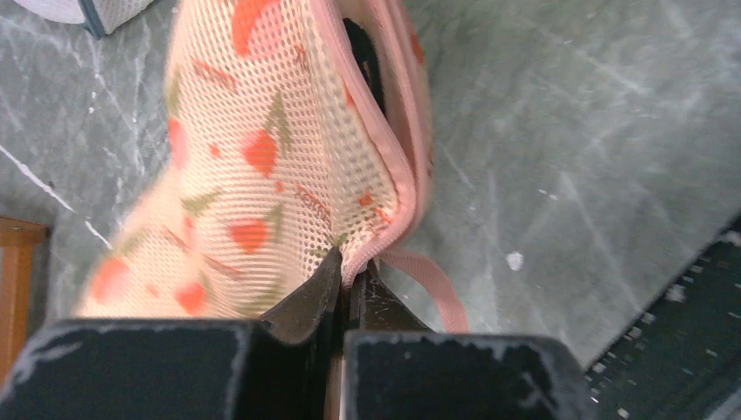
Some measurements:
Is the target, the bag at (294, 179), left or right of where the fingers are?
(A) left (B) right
A
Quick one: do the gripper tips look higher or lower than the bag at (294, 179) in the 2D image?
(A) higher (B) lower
B
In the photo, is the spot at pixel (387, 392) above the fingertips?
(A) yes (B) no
B
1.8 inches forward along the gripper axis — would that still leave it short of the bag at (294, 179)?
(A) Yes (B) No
B
